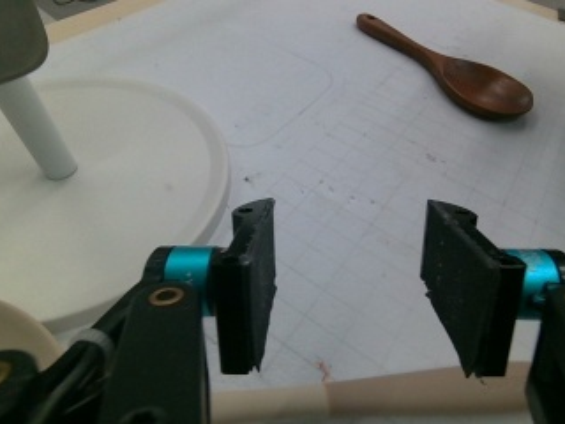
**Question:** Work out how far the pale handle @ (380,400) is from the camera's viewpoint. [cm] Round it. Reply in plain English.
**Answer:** Seen from the camera, the pale handle @ (380,400) lies at a depth of 17 centimeters.

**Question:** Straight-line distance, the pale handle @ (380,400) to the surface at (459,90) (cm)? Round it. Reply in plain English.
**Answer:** The surface at (459,90) lies at a distance from the pale handle @ (380,400) of about 28 centimeters.

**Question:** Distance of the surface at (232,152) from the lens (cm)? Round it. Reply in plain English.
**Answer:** The distance from the camera to the surface at (232,152) is 29 centimeters.

